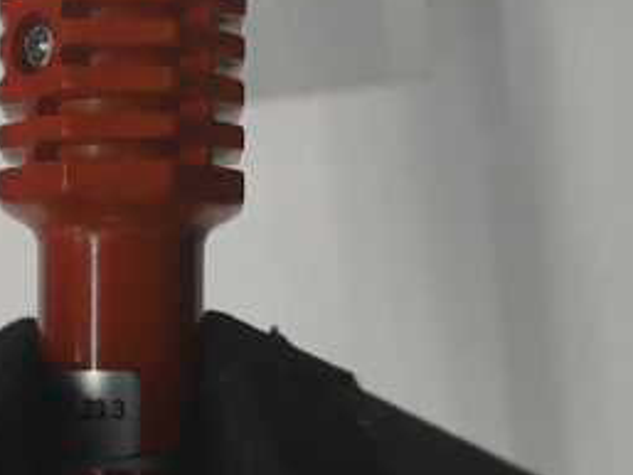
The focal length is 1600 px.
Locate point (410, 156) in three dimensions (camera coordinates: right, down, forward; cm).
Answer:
(1.3, -1.1, 22.7)

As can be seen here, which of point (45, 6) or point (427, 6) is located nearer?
point (45, 6)

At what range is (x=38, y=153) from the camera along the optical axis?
15.3 cm

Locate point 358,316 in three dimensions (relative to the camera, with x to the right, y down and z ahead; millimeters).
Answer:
(6, 11, 231)

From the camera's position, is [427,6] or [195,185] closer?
[195,185]

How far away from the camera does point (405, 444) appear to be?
4.33 inches

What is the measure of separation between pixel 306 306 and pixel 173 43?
8.6 cm

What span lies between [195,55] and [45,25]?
15 mm

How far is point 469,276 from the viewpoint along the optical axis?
232mm

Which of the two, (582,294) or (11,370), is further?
(582,294)

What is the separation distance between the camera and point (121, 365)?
0.15 metres

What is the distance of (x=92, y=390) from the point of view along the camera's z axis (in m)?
0.15

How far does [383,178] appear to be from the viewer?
0.23 metres

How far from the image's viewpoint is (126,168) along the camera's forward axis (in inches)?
5.81

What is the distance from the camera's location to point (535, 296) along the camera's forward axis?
0.23 meters

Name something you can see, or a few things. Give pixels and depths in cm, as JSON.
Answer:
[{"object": "ribbed collar", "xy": [119, 99], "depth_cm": 14.9}]

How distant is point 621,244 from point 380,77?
4.9 centimetres
